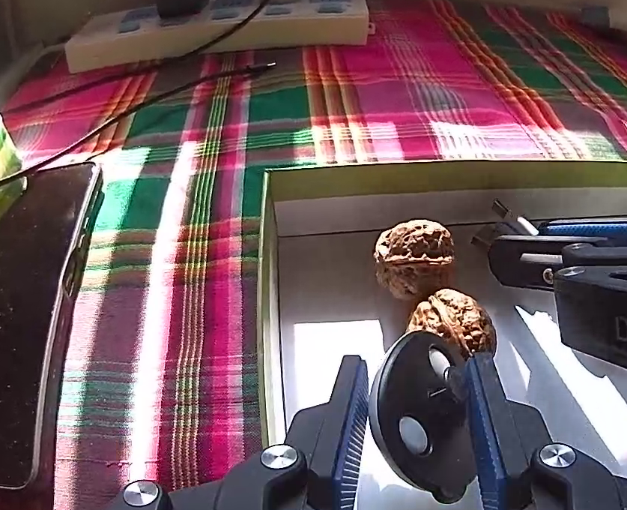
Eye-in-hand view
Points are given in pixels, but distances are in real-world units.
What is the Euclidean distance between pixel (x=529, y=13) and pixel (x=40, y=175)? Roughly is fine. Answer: 19 in
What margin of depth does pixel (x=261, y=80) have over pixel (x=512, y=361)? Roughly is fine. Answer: 6 in
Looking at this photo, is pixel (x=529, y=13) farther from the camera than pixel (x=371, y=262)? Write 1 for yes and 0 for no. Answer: 1
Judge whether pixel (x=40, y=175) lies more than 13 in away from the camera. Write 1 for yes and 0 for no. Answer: 0
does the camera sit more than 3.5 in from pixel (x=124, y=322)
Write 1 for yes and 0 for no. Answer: 1
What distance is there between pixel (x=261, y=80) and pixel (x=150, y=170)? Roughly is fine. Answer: 4 in
